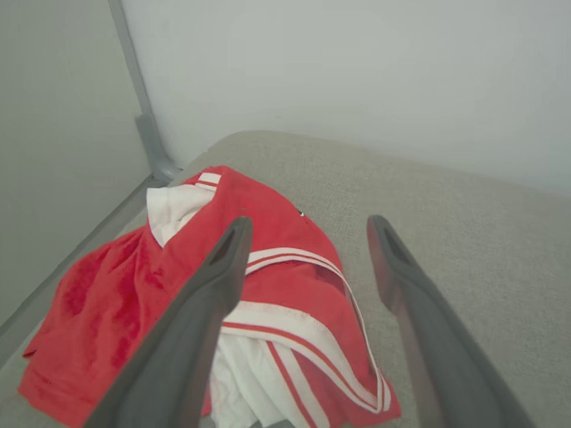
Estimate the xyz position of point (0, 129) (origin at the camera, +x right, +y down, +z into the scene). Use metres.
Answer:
(-0.454, -0.134, 0.486)

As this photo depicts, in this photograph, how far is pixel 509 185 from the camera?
0.383 m

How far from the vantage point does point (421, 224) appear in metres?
0.309

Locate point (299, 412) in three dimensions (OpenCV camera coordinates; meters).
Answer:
(0.009, 0.126, 0.185)

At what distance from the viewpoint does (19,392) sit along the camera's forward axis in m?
0.207

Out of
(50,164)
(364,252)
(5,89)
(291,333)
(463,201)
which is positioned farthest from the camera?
(50,164)

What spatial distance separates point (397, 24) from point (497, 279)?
40.5cm

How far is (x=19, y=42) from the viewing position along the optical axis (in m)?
0.467

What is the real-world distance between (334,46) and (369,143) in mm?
195

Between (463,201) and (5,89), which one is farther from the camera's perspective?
(5,89)

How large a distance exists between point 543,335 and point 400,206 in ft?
0.591

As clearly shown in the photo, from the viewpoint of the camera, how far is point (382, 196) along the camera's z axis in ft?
1.133

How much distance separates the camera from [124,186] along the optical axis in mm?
761

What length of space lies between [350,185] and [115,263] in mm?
260

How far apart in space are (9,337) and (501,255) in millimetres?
817

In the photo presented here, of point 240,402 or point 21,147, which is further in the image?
point 21,147

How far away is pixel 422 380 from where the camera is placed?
60mm

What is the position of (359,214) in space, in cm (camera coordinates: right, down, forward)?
(8.3, 0.0, 31.9)

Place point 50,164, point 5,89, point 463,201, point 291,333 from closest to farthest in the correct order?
point 291,333 → point 463,201 → point 5,89 → point 50,164

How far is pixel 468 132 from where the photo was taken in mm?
488

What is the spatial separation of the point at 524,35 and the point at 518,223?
0.292 metres

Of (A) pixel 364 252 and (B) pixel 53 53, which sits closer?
(A) pixel 364 252

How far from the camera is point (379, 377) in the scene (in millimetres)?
184
